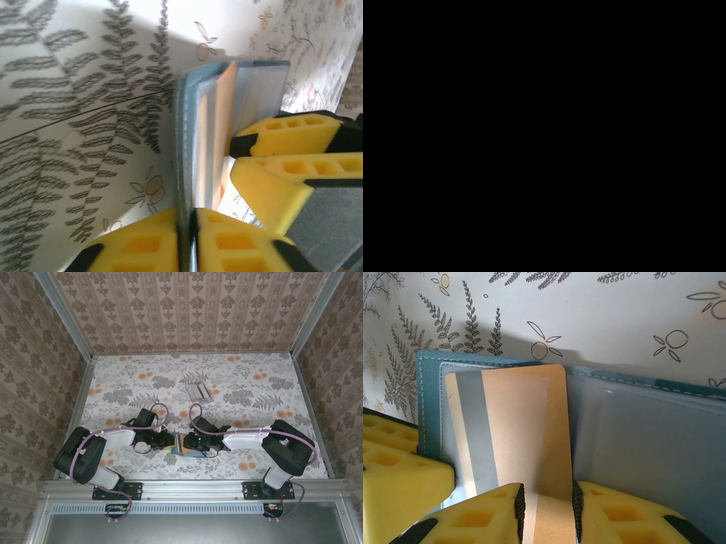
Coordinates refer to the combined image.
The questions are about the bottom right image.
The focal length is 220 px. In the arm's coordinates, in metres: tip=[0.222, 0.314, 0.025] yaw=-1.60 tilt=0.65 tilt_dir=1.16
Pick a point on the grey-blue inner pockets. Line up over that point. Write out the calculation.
Grey-blue inner pockets: at (646, 442)
Going straight down, the gripper lands at: (550, 491)
Gap right in the image ≈ 0.035 m
Gap up in the image ≈ 0.026 m
Image right, in the arm's axes = (cos(yaw), sin(yaw)) = (cos(-1.60), sin(-1.60)) = (-0.029, -1.000)
Image up, in the arm's axes = (-sin(yaw), cos(yaw)) = (1.000, -0.029)
Move = gap right × image right + gap up × image up = 0.035 × (-0.029, -1.000) + 0.026 × (1.000, -0.029) = (0.025, -0.036) m
Goal = tip + move = (0.222, 0.314) + (0.025, -0.036) = (0.247, 0.278) m
Distance to move = √(0.025² + (-0.036)²) = 0.044 m
Lined up already (within 0.02 m)? 0.044 ≥ 0.02, so no
